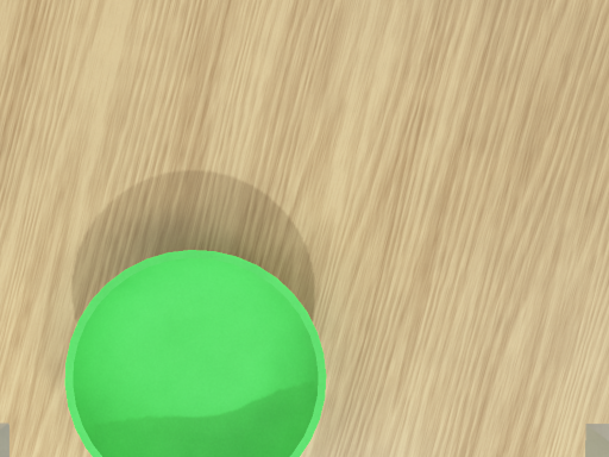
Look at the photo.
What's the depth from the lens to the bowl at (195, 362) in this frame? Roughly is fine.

9 inches

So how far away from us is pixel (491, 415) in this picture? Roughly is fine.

9 inches

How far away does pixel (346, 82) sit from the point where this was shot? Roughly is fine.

9 inches

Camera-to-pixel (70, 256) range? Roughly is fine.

9 inches

